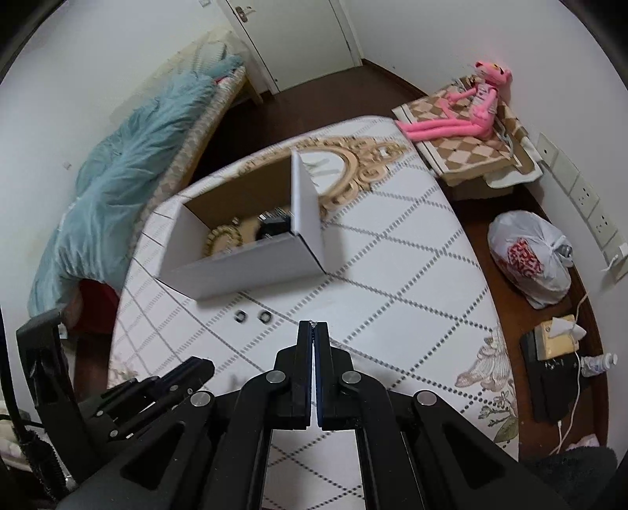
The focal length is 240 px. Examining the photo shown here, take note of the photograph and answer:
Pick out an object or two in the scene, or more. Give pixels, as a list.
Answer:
- plastic bag (530, 262)
- pink plush toy (471, 113)

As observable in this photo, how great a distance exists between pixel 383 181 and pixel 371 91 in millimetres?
1561

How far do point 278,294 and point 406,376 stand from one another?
0.149 m

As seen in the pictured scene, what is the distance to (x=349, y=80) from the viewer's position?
5.046ft

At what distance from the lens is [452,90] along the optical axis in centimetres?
60.1

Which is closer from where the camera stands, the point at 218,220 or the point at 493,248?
the point at 218,220

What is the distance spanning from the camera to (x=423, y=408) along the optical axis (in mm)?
60

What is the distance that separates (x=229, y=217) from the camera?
325 millimetres

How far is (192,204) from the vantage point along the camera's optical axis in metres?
0.296

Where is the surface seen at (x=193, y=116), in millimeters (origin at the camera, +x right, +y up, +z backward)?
(-488, 619, -764)

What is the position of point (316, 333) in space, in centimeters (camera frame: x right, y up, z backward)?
(0.2, -3.1, -10.9)

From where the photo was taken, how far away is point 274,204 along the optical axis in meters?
0.310

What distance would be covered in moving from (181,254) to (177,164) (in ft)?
1.812

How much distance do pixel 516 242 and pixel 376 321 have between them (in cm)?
51.0

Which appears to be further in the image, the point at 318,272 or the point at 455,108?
the point at 455,108

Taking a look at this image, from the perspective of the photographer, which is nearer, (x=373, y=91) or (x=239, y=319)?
(x=239, y=319)

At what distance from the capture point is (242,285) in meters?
0.257

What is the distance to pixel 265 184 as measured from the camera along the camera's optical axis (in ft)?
0.925
